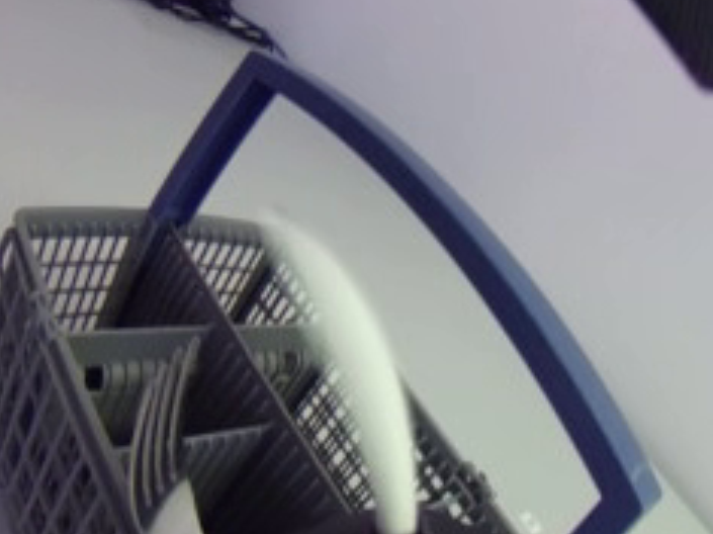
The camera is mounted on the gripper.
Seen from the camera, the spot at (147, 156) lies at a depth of 58.5 centimeters.
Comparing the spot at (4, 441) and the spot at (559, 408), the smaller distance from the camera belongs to the spot at (559, 408).
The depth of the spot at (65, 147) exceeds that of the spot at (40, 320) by 31.3 centimeters.
